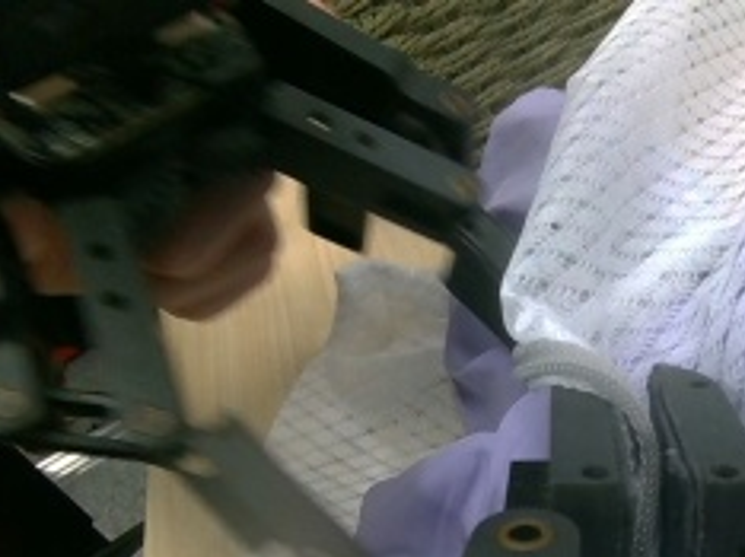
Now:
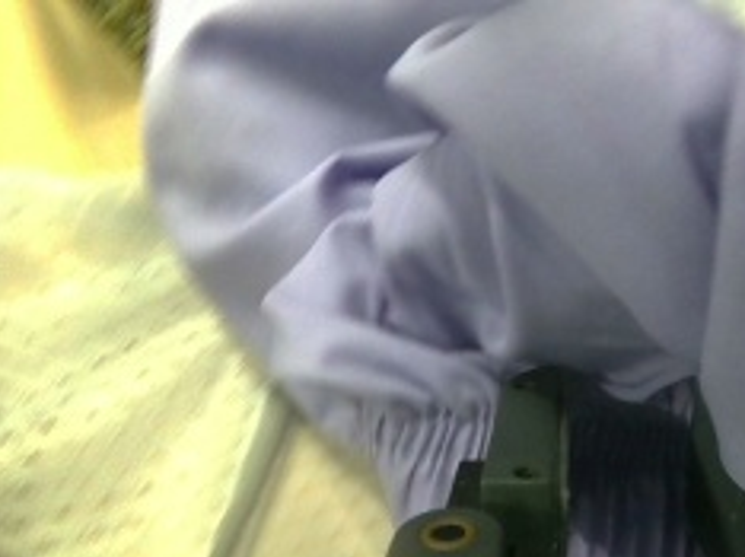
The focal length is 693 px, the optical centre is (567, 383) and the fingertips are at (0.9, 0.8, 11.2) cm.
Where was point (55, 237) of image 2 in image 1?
[399, 308]
